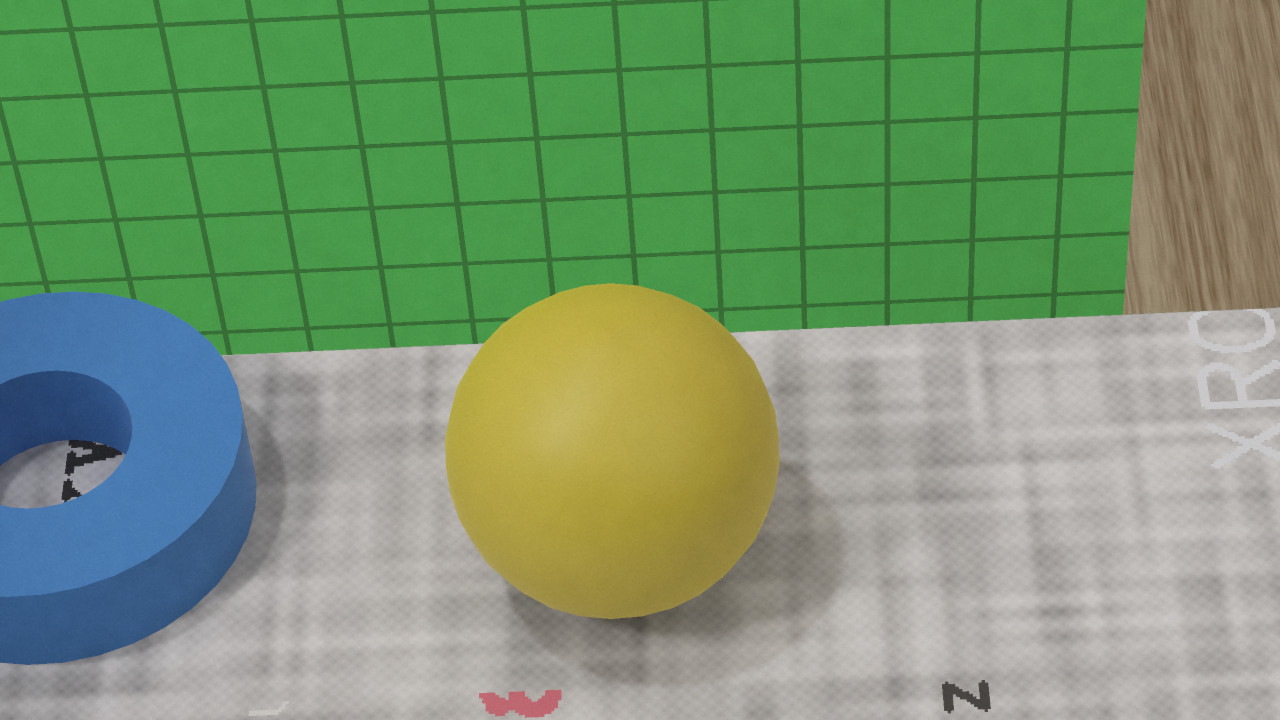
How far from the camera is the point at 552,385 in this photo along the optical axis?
56.5 centimetres

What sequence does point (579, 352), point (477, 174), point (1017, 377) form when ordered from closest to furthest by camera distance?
point (579, 352)
point (1017, 377)
point (477, 174)

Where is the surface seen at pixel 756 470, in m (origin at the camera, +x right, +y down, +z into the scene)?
(0.019, 0.018, 0.574)

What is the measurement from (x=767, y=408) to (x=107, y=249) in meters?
0.583

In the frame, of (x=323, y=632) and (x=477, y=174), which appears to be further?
(x=477, y=174)

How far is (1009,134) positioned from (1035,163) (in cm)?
1.6

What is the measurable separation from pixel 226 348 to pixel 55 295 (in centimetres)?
53.2

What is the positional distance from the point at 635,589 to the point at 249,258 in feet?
1.899

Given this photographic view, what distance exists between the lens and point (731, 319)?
1.157 metres

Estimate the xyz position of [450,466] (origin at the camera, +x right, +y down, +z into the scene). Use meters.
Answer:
(-0.032, 0.018, 0.581)

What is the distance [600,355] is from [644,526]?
0.029 meters

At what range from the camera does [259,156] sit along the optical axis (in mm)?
1098

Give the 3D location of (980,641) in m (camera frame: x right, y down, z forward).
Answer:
(0.058, 0.048, 0.593)

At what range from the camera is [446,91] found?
1078mm

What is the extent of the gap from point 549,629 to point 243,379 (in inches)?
3.30

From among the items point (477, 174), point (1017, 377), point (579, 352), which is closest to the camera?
point (579, 352)

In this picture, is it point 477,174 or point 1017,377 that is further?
point 477,174

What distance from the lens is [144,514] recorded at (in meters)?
0.597

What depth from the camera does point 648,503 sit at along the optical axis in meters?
0.562

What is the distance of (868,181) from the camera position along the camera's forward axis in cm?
111.0

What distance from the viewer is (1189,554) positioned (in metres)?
0.604

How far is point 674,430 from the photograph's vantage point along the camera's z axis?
0.563 m
